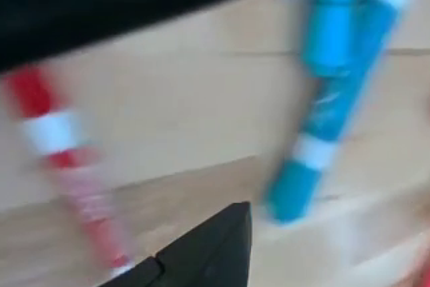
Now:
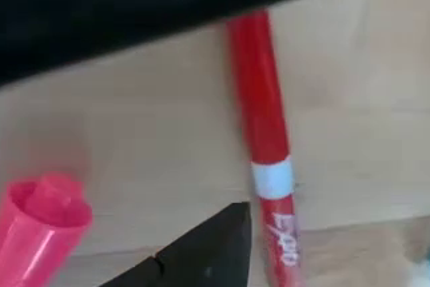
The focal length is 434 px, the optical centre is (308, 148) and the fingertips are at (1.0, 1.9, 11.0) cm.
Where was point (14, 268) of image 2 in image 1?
out of view
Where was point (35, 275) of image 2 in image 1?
out of view
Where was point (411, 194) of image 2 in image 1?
[228, 138]
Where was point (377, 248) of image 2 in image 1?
[206, 195]
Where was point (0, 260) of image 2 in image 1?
out of view
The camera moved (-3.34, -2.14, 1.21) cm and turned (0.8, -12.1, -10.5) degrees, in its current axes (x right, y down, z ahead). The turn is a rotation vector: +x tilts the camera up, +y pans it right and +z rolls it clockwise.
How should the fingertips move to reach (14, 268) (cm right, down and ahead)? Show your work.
In image 1: out of view, so can't triangulate
Depth by eye ≈ 9.3 cm
Right of the camera = (x - centre x) · depth / focal length = (14 - 308) · 9.3 / 434 = -6.3 cm
Down from the camera = (y - centre y) · depth / focal length = (268 - 148) · 9.3 / 434 = 2.6 cm
Offset = (right, down, depth) - fingertips = (-6.3, 2.6, 9.3) - (1.0, 1.9, 11.0) = (-7.3, 0.7, -1.7) cm
Would the fingertips close on that exact spot? no
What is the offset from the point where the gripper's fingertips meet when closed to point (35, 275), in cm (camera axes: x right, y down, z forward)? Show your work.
In image 1: out of view, so can't triangulate
Depth by eye ≈ 9.6 cm
Right of the camera = (x - centre x) · depth / focal length = (35 - 308) · 9.6 / 434 = -6.0 cm
Down from the camera = (y - centre y) · depth / focal length = (275 - 148) · 9.6 / 434 = 2.8 cm
Offset = (right, down, depth) - fingertips = (-6.0, 2.8, 9.6) - (1.0, 1.9, 11.0) = (-7.0, 0.9, -1.4) cm
Would the fingertips close on that exact spot? no
